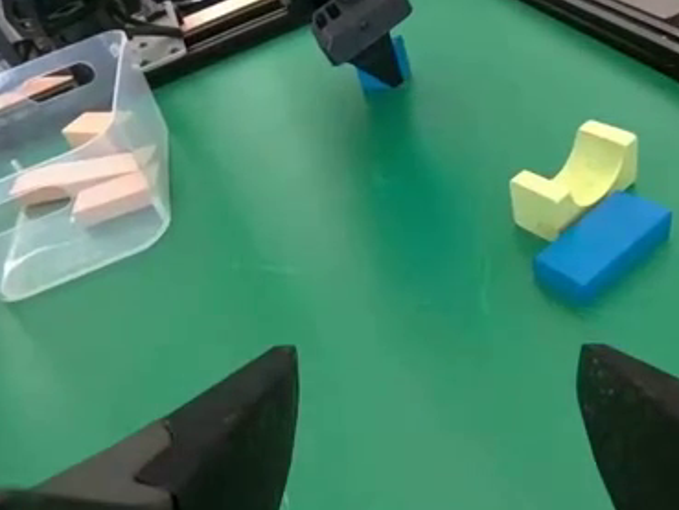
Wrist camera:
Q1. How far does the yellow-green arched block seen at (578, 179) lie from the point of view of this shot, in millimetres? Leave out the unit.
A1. 284

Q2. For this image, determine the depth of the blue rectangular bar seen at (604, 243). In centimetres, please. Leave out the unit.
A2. 25.5

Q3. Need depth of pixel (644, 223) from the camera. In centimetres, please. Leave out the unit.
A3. 25.6

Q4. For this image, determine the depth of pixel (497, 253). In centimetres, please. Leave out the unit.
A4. 29.3

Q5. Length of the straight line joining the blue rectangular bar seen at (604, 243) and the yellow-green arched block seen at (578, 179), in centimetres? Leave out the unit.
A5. 4.3

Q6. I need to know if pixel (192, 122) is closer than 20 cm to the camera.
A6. No

